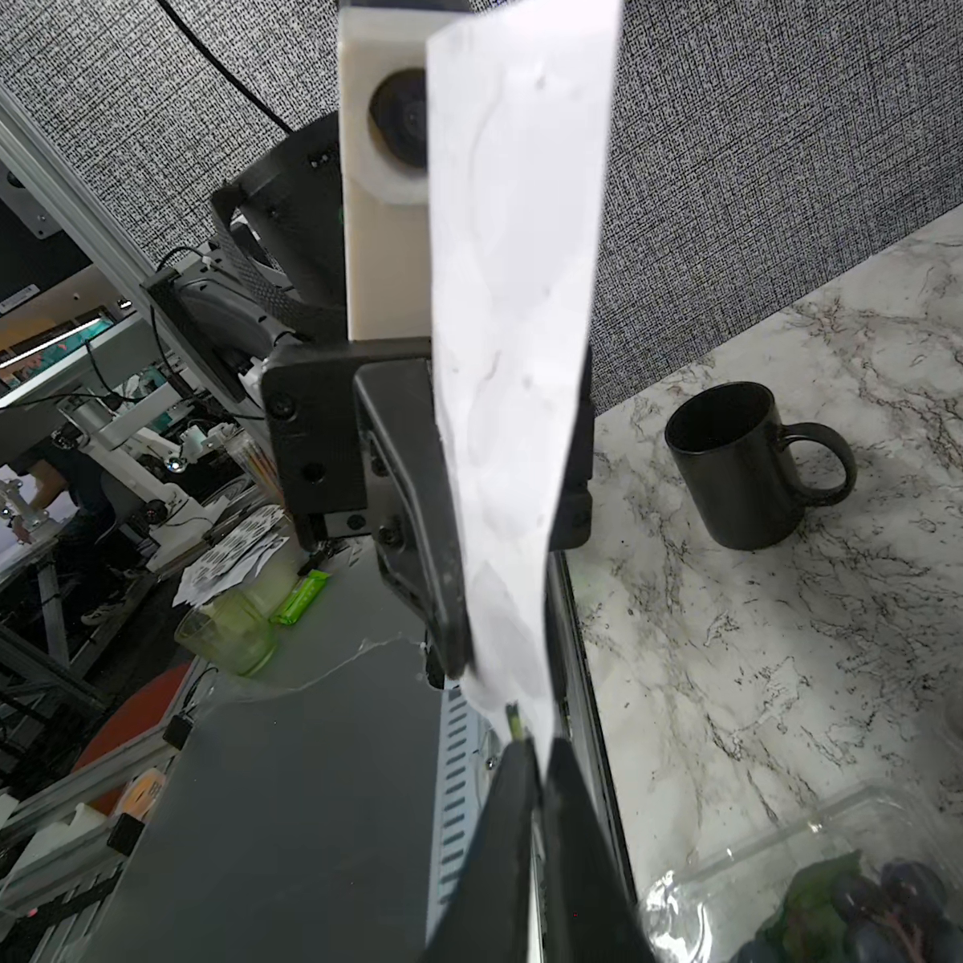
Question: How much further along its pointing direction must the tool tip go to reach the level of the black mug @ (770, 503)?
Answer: 29.8 centimetres

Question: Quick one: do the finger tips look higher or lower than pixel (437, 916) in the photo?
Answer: higher

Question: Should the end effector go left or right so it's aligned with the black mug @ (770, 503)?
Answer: right

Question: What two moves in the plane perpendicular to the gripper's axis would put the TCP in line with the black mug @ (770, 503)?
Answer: 17.5 centimetres to the right and 12.0 centimetres down

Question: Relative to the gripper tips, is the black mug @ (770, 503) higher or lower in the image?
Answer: higher

